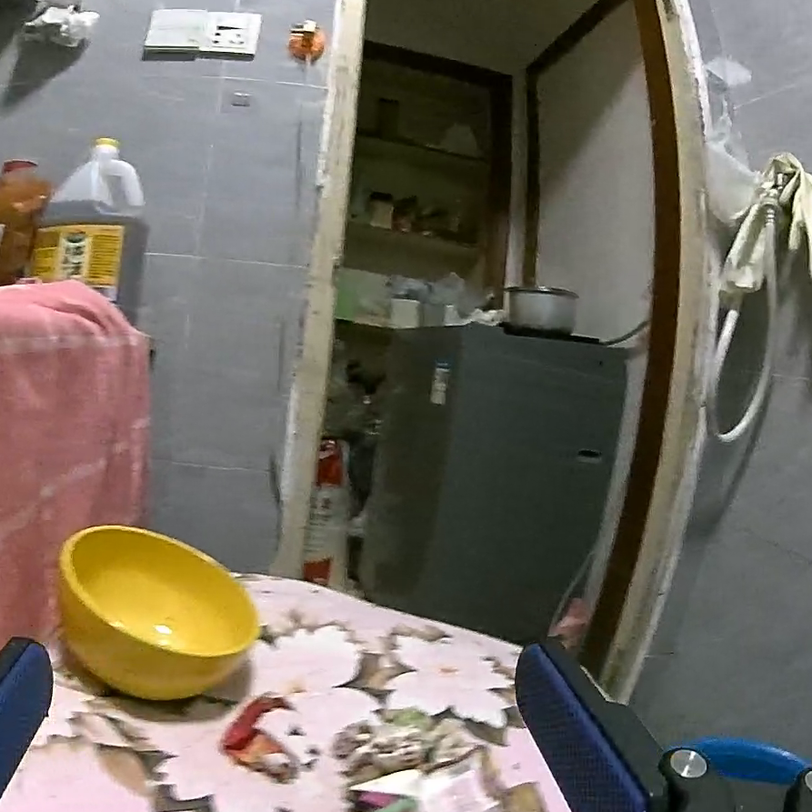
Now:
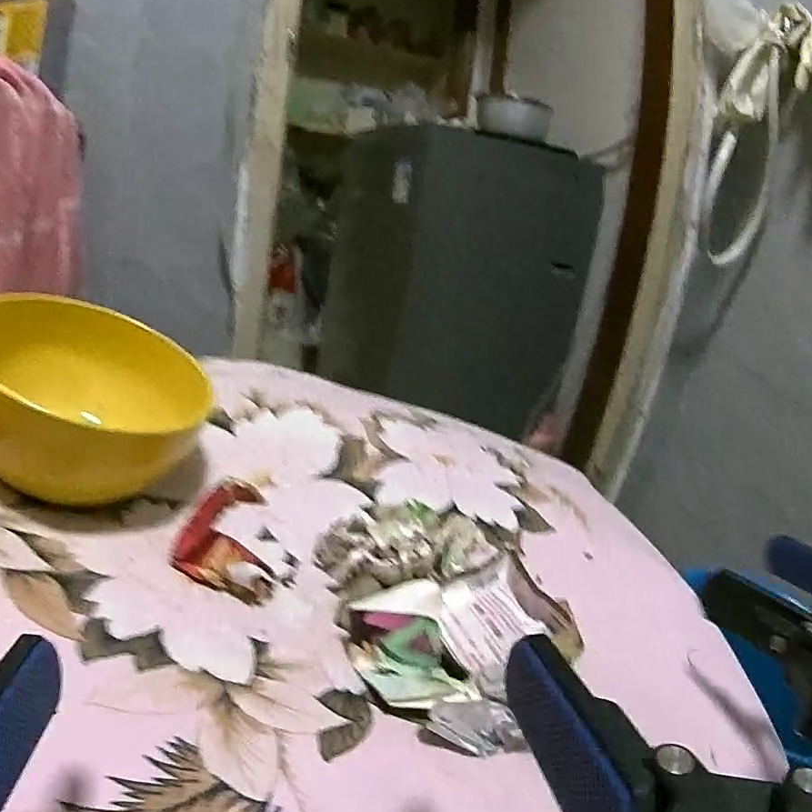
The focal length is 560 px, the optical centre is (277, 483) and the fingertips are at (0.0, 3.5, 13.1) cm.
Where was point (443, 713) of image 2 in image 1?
out of view
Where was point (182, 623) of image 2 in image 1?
[227, 792]
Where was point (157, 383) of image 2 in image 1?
[216, 606]
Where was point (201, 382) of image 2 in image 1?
[250, 609]
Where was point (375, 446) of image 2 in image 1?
[390, 660]
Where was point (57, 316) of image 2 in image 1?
[138, 544]
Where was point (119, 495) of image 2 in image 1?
[183, 694]
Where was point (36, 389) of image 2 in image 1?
[122, 606]
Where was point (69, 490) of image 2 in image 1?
[145, 687]
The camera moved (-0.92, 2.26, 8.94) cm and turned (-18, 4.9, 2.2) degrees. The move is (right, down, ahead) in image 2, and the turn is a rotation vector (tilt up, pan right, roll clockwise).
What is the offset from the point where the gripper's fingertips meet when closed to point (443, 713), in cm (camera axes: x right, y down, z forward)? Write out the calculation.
Match in image 1: out of view, so can't triangulate
Estimated depth ≈ 18.8 cm
Right of the camera ≈ 6.1 cm
Down from the camera ≈ 8.5 cm
Offset = (right, down, depth) - fingertips = (6.1, 8.5, 18.8) - (0.0, 3.5, 13.1) = (6.1, 5.0, 5.7) cm
Would closing now pinch that exact spot? no
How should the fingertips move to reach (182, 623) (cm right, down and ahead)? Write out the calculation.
Match in image 1: (227, 792)
Lens distortion: too large to triangulate
Estimated depth ≈ 21.7 cm
Right of the camera ≈ -3.8 cm
Down from the camera ≈ 5.6 cm
Offset = (right, down, depth) - fingertips = (-3.8, 5.6, 21.7) - (0.0, 3.5, 13.1) = (-3.8, 2.1, 8.6) cm
Would closing now pinch that exact spot? no
